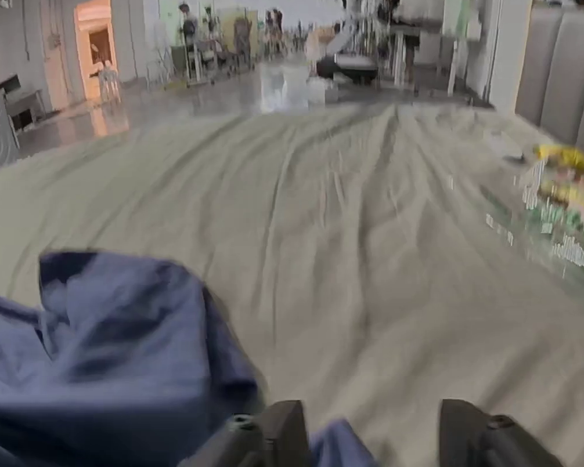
point (320, 8) depth: 560 cm.
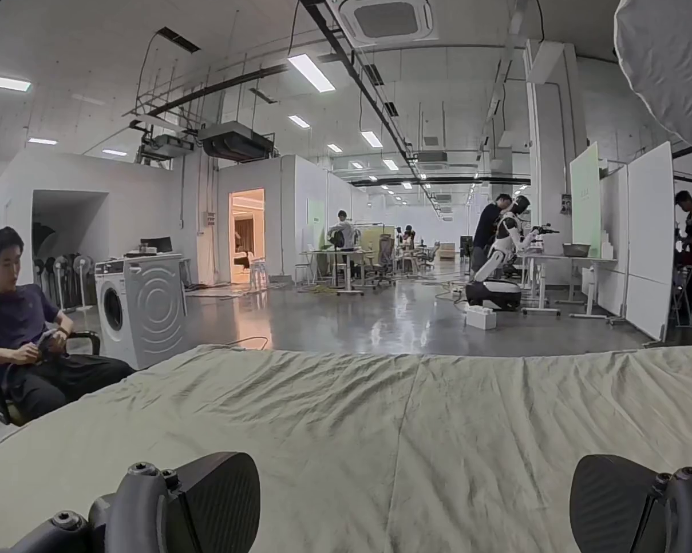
point (297, 170) depth: 714 cm.
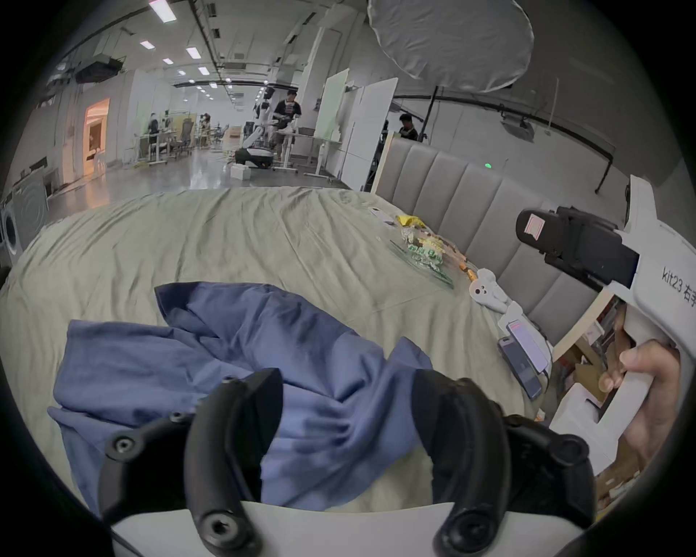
point (287, 178) depth: 294 cm.
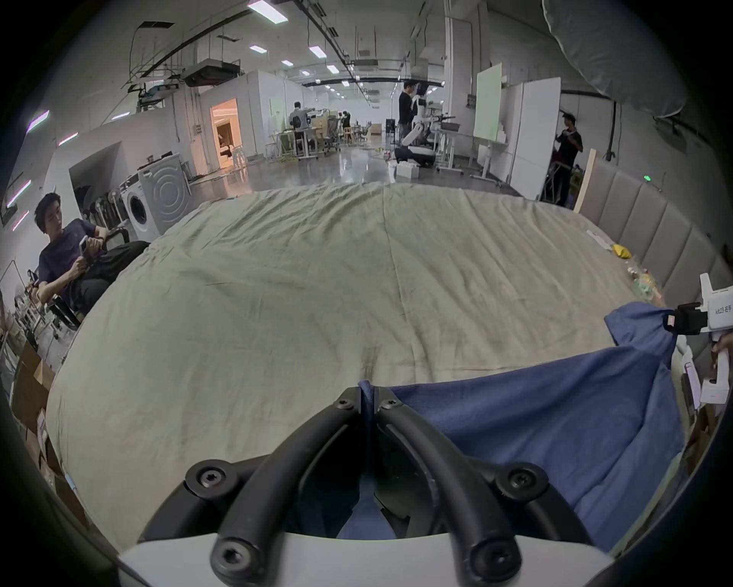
point (401, 375) depth: 23 cm.
